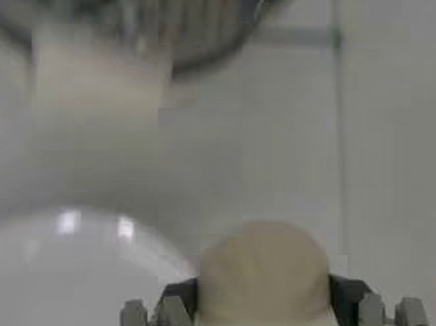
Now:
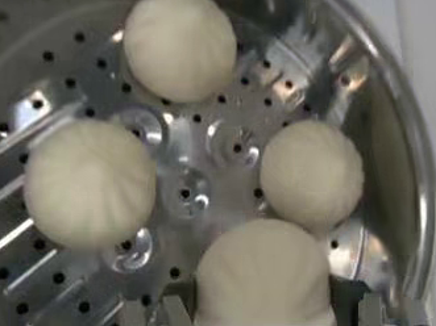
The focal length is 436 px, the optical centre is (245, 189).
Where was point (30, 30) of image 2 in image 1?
out of view
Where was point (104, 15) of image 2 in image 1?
out of view
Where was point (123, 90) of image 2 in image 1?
out of view
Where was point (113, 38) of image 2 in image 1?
out of view
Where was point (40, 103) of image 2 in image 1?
out of view
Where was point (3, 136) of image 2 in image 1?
out of view
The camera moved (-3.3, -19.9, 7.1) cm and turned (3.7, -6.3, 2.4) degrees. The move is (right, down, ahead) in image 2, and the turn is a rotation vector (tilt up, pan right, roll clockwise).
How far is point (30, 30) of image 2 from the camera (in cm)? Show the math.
In image 1: out of view, so can't triangulate
Estimated depth ~ 27.1 cm
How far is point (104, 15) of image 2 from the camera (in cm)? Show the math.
In image 1: out of view, so can't triangulate
Estimated depth ~ 29.4 cm
